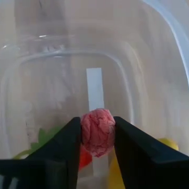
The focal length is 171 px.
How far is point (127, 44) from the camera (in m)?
0.147
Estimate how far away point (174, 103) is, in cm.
14.4
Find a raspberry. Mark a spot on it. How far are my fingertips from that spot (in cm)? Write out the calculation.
Where the fingertips would meet: pixel (99, 124), depth ≈ 10.9 cm
Raspberry: pixel (98, 131), depth ≈ 9.7 cm
Ahead = object depth - fingertip depth = 9.7 - 10.9 = -1.2 cm
Right of the fingertips ≈ -0.2 cm
Down from the fingertips ≈ 0.2 cm
Straight-line distance = sqrt(ahead^2 + right^2 + down^2) = sqrt((-1.2)^2 + (-0.2)^2 + 0.2^2) = 1.2 cm
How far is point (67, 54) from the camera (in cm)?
14.5
